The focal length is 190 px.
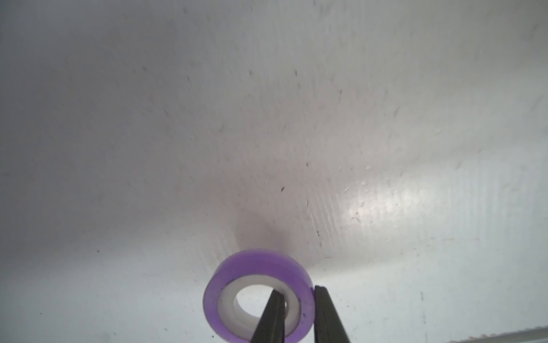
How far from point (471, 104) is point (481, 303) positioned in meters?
0.12

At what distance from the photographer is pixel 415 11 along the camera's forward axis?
0.300ft

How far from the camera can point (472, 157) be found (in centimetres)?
10.5

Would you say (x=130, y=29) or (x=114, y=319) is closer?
(x=130, y=29)

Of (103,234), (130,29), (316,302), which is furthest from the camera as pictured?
(103,234)

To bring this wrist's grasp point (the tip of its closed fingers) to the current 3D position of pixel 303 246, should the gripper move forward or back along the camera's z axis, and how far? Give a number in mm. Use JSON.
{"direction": "forward", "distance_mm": 28}

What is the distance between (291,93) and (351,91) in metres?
0.03

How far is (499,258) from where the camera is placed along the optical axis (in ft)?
0.39

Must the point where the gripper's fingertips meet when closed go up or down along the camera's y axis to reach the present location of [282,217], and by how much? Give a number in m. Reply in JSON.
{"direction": "up", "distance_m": 0.028}

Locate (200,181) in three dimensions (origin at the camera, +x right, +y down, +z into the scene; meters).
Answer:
(-0.052, 0.001, 0.117)

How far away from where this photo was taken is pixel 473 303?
126mm

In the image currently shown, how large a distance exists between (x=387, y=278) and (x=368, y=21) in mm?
139

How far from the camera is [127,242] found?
12.9 cm

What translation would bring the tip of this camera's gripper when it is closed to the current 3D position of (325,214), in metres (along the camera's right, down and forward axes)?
(0.024, -0.031, 0.022)

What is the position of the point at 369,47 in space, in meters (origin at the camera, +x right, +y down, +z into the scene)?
(0.042, -0.062, 0.096)

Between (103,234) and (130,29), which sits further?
(103,234)

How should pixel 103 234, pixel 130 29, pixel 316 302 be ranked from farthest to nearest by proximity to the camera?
pixel 103 234 > pixel 130 29 > pixel 316 302

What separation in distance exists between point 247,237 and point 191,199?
0.136 ft

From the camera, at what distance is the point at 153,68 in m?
0.10

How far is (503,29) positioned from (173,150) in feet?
0.59

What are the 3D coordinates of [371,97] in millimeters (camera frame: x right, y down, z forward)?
(45, -41, 101)

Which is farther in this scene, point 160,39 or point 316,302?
point 160,39

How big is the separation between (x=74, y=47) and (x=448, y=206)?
22.5cm

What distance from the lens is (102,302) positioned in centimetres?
14.1

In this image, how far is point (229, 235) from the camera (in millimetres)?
124

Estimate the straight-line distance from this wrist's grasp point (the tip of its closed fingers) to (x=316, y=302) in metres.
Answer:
0.02

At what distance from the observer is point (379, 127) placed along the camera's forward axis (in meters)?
0.10
